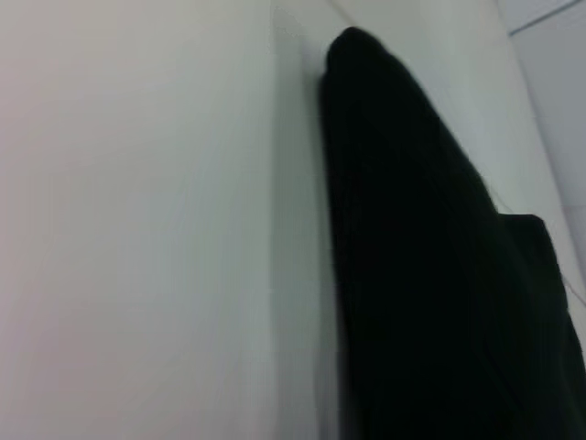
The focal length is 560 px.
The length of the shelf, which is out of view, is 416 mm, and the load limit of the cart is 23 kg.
[request] Tell me how far into the scene the point at x=391, y=207 sits, measured from the camera. Report lengths in inches.
[reply] ~9.0 inches
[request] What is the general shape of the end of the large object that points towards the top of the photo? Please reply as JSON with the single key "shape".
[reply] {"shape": "rounded"}
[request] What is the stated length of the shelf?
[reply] 416 mm
[request] If you measured from the camera, would the point at x=89, y=299 or the point at x=105, y=88 be closer?
[reply] The point at x=89, y=299
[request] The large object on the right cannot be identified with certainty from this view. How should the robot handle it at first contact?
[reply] Gently, with light grip force.
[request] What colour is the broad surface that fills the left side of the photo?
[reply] The surface on the left is a pale, whitish grey.
[request] Is the spot at pixel x=430, y=276 less than 5 inches out from the lens?
[reply] No
